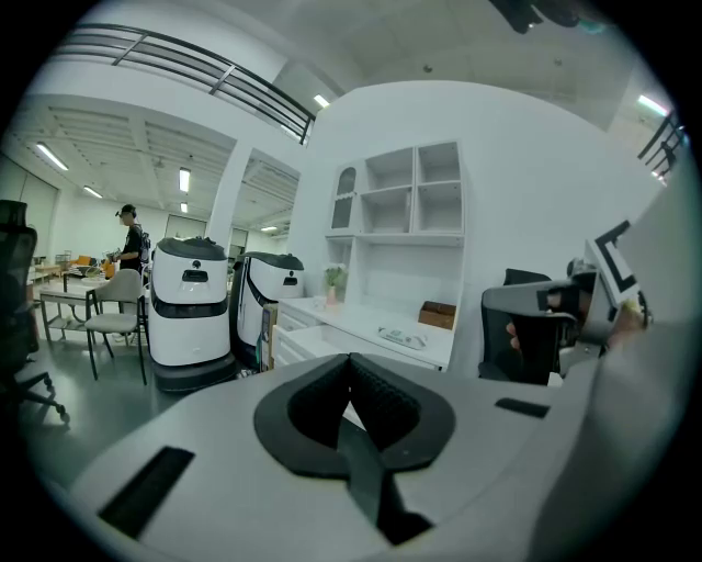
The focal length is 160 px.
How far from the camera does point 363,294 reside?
1328mm

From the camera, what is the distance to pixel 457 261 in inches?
37.44

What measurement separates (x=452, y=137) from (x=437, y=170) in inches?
13.70

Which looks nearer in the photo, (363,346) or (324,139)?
(363,346)

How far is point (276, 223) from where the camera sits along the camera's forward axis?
4423 mm

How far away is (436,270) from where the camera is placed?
103.3 centimetres

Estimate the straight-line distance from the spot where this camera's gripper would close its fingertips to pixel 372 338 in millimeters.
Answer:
553

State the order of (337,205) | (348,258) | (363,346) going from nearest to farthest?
1. (363,346)
2. (337,205)
3. (348,258)

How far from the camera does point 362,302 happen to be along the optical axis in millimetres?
1323

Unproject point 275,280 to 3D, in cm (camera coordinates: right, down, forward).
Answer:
(-62.7, 2.0, 134.4)

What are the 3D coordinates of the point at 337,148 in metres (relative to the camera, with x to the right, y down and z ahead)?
(-0.143, -1.537, 1.668)

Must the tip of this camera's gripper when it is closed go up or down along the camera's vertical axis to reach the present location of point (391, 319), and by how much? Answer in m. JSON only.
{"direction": "down", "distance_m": 0.192}

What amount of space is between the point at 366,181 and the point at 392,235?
550 mm

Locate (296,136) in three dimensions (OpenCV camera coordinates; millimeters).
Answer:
(-832, -2241, 2080)

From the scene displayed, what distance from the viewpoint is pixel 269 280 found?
4.324 ft

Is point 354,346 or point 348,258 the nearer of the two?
point 354,346

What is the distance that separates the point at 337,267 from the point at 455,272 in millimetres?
788

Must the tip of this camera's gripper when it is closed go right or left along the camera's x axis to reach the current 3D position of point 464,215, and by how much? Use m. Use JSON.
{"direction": "right", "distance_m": 0.595}

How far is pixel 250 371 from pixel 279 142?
2.65 meters

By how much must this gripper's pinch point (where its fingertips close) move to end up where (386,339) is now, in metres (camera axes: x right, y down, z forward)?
(0.137, 0.187, 0.503)

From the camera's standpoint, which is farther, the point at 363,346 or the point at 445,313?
the point at 445,313

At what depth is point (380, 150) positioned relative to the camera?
131.7 cm

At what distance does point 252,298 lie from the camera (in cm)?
129.0

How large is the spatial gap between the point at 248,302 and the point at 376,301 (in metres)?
1.09

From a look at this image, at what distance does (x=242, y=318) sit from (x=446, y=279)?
5.448ft

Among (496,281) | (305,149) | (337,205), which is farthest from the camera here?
(305,149)

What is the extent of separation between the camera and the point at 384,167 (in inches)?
46.47
